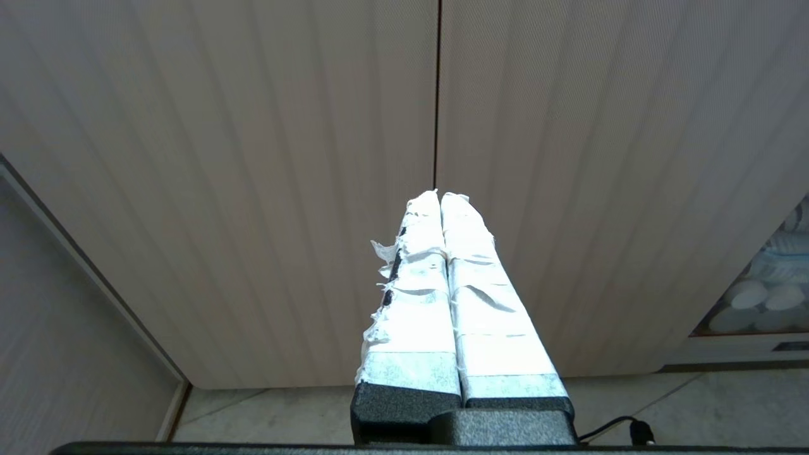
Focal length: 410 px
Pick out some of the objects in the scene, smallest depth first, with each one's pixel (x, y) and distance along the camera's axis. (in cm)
beige wooden cabinet: [231, 169]; 40.6 cm
beige wooden cabinet: [72, 368]; 53.6 cm

